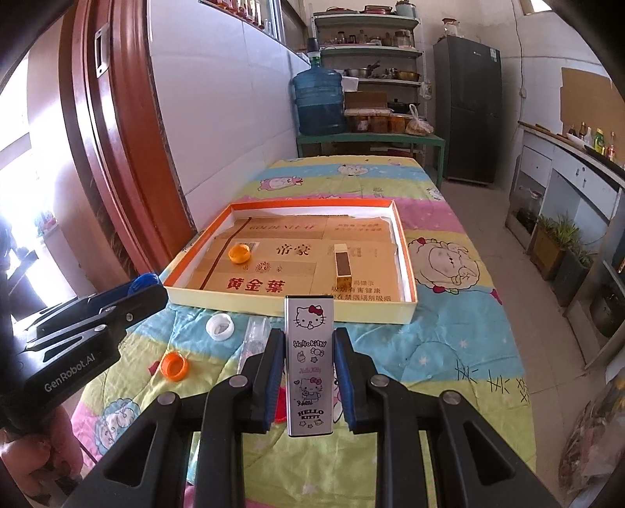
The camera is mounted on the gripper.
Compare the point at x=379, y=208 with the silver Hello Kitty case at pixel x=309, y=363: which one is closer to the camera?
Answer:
The silver Hello Kitty case at pixel x=309, y=363 is closest.
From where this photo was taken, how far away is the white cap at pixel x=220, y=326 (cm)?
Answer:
It's 25.3 cm away.
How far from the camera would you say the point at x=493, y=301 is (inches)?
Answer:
9.1 in or so.
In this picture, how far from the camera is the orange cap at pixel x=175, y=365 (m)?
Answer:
Estimated at 0.213 m.
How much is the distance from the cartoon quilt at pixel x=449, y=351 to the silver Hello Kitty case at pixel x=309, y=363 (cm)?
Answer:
Close to 16.3 cm.
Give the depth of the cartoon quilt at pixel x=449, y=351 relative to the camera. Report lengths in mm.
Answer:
The cartoon quilt at pixel x=449, y=351 sits about 197 mm away.
